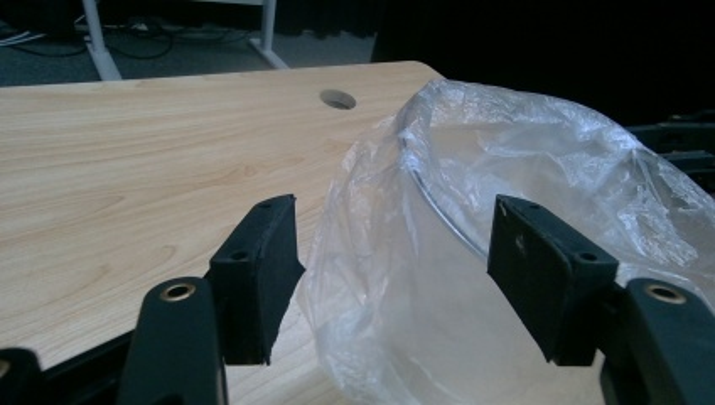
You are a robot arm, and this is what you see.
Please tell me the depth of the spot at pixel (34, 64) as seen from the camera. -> That's 138.5 cm.
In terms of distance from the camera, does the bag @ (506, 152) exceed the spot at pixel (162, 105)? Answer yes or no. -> No.
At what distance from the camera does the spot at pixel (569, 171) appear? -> Roughly 20.4 cm from the viewpoint.
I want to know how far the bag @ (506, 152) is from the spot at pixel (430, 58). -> Approximately 117.8 cm.
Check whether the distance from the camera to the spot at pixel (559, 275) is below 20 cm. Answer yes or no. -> Yes.
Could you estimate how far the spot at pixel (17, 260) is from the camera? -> 23.0 cm, roughly.
